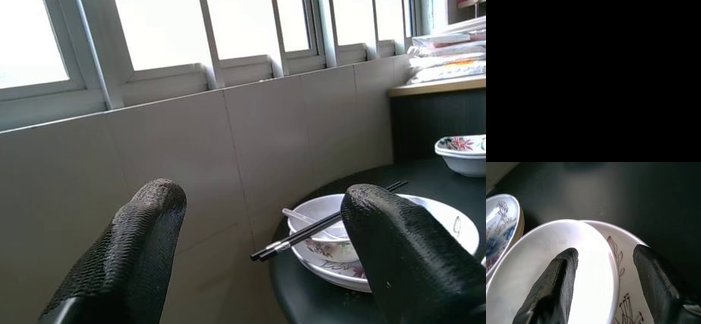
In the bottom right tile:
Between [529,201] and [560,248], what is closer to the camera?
[560,248]

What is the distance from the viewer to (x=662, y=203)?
0.557ft

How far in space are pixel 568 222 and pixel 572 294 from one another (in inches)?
3.04

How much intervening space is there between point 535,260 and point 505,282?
0.123 ft

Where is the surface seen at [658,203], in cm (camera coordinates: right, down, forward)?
(8.2, -4.8, 17.2)

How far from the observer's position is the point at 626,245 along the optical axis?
0.141m

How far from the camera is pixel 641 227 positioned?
162 millimetres

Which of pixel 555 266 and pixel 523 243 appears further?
pixel 523 243

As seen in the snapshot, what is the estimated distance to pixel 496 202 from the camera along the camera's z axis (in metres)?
0.268

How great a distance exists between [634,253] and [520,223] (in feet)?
0.574

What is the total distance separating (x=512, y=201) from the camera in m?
0.243

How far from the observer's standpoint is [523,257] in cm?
15.8

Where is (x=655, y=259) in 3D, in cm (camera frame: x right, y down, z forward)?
(3.3, 1.0, 7.2)

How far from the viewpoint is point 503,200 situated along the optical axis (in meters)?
0.261

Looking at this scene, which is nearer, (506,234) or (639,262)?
(639,262)

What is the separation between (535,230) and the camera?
15.2cm

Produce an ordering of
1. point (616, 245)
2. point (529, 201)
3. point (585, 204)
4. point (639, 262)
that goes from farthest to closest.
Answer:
point (529, 201), point (585, 204), point (616, 245), point (639, 262)

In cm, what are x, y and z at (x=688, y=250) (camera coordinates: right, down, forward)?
(9.4, 0.9, 13.5)

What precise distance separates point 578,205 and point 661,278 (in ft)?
0.615

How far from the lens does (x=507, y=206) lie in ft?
0.851

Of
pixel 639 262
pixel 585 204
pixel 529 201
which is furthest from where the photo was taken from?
pixel 529 201

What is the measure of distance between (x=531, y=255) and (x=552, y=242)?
3.0 centimetres
